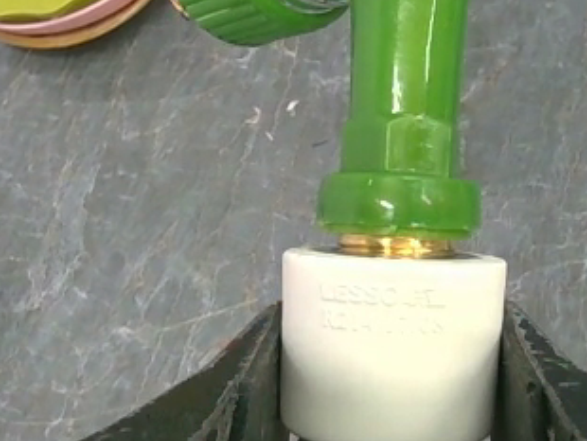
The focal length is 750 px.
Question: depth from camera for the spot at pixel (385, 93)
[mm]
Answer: 117 mm

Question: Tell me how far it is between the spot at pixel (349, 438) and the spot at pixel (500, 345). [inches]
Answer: 1.4 in

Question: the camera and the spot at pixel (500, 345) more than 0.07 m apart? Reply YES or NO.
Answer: YES

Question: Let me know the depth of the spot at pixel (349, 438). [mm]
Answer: 112 mm

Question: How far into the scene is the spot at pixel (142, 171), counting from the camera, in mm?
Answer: 470 mm

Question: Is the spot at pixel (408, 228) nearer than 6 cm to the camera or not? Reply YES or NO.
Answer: NO

